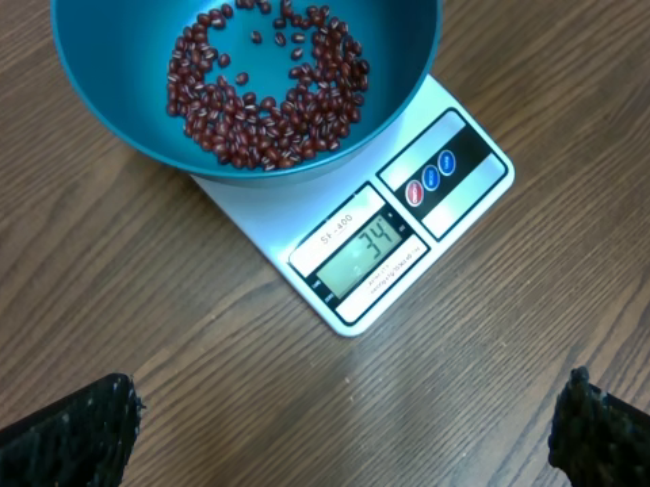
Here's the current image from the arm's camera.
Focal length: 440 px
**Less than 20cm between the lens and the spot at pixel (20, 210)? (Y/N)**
N

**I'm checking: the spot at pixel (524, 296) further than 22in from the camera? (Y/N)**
N

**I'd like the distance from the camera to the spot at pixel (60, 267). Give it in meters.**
around 0.270m

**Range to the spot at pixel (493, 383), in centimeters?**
around 25.9cm

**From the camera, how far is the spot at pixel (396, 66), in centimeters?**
around 23.4cm

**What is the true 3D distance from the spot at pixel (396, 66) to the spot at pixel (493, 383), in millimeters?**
around 192mm

